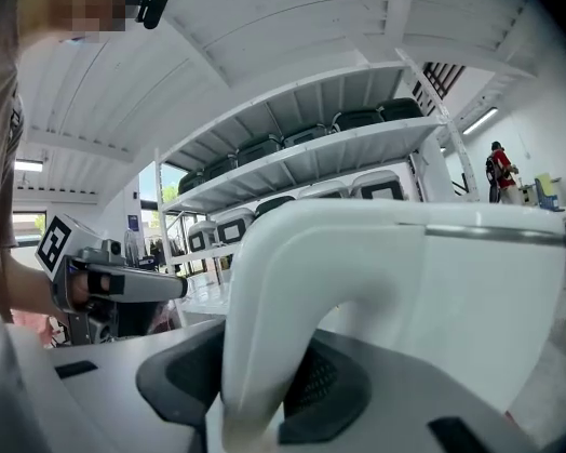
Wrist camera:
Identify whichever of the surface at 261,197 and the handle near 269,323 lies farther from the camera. The surface at 261,197.
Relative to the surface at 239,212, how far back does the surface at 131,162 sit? 865 mm.
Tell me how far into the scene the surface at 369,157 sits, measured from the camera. 1105 mm.
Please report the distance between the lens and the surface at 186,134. 1855 mm.
